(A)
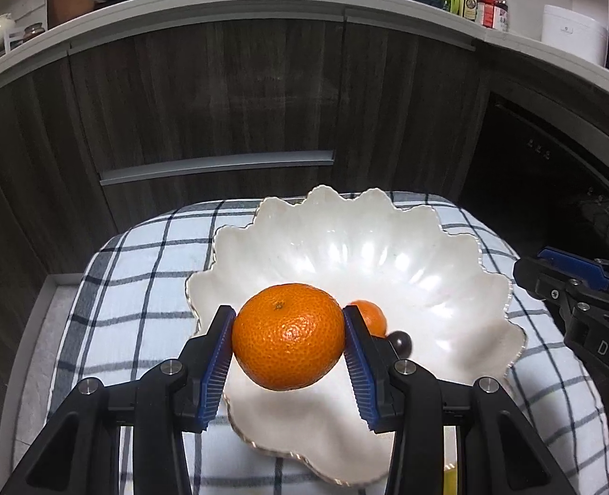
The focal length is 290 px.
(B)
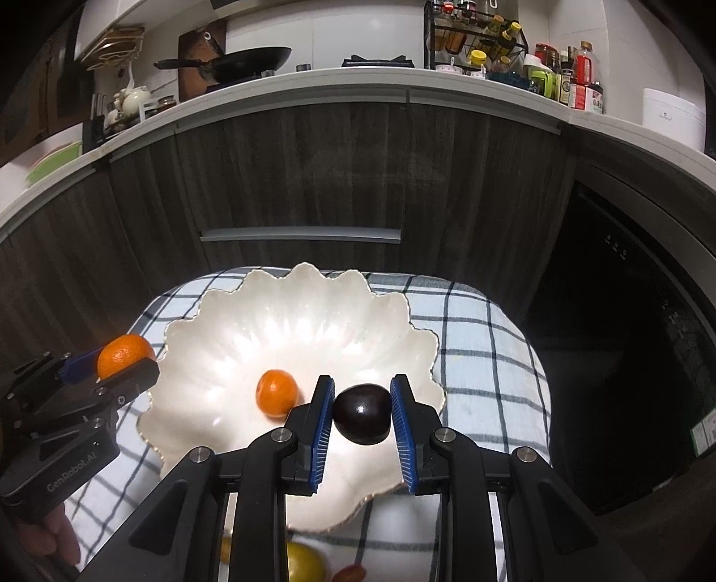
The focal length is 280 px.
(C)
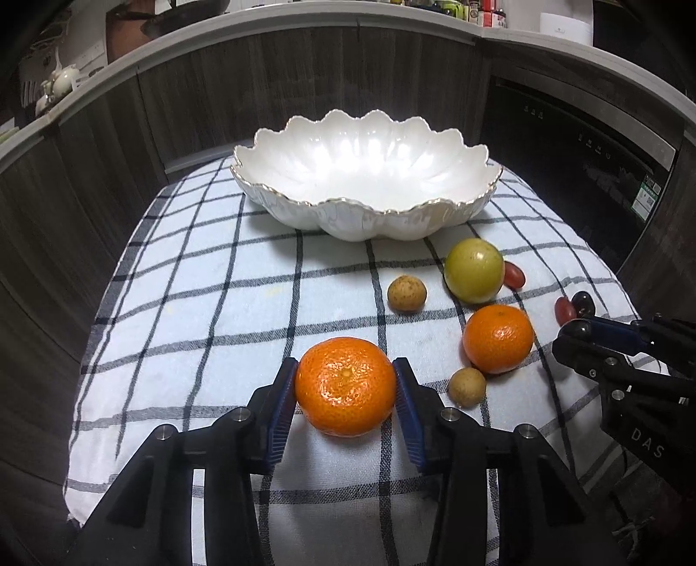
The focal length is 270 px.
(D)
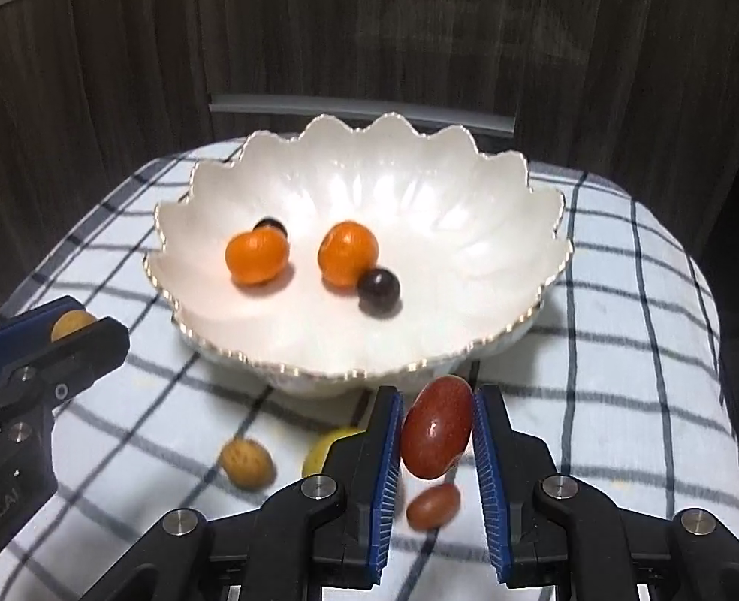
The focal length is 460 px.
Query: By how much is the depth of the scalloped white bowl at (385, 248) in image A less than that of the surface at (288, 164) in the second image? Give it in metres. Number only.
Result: 0.243
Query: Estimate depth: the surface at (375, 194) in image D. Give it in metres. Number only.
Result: 0.402
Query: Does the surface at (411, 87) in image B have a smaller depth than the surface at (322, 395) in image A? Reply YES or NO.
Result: NO
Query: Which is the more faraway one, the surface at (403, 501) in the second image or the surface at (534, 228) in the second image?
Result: surface at (534, 228) in the second image
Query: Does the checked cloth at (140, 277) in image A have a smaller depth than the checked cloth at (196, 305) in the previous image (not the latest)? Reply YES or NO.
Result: NO
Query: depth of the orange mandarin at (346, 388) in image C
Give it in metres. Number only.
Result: 0.096
